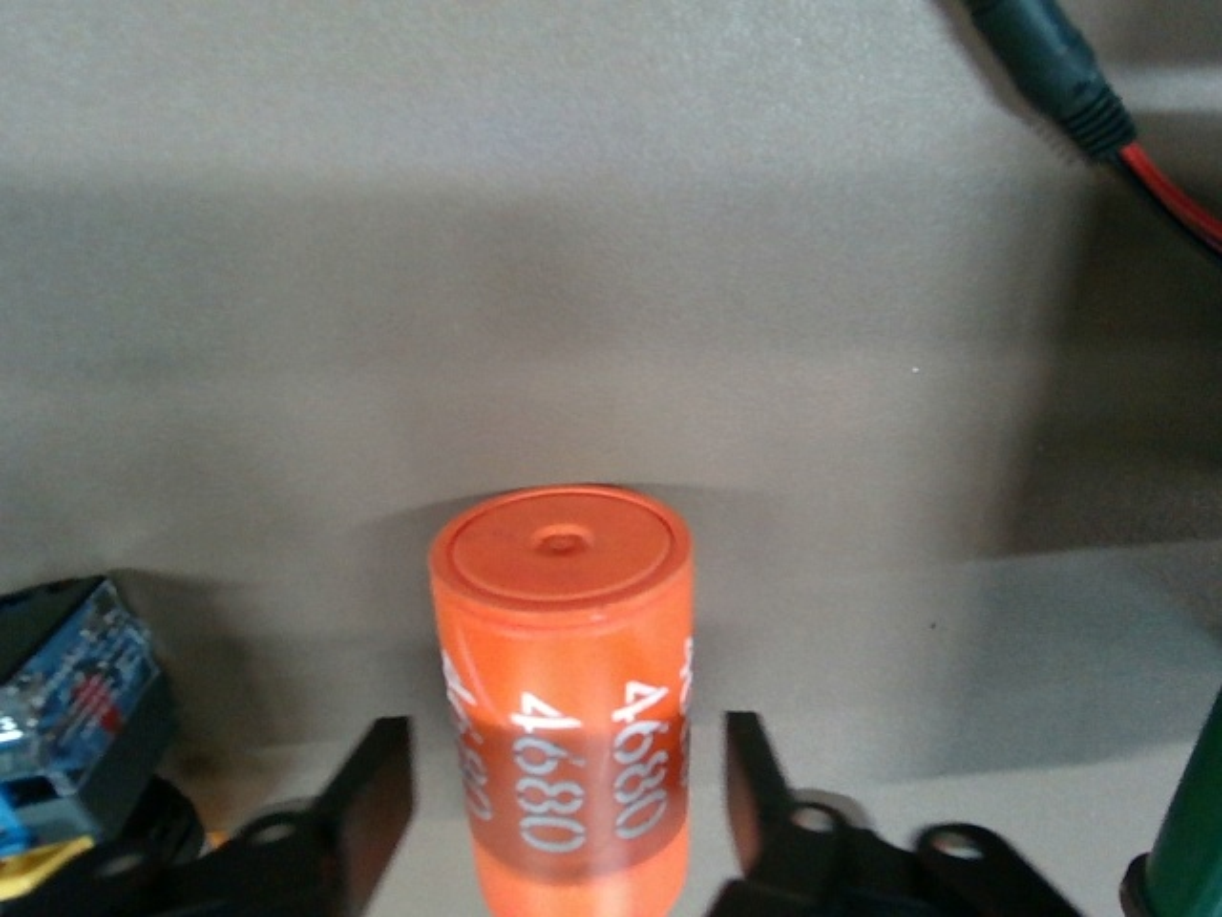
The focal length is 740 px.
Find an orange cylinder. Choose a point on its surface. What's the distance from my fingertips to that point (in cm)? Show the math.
Where the fingertips would meet: pixel (570, 746), depth: about 16.4 cm
Orange cylinder: pixel (562, 583), depth: about 11.9 cm
Ahead = object depth - fingertip depth = 11.9 - 16.4 = -4.5 cm
Right of the fingertips: about 0.2 cm
Down from the fingertips: about -4.4 cm
Straight-line distance = sqrt(ahead^2 + right^2 + down^2) = sqrt((-4.5)^2 + 0.2^2 + (-4.4)^2) = 6.3 cm
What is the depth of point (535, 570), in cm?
12.2
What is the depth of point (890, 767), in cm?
19.9
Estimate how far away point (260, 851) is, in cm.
10.7
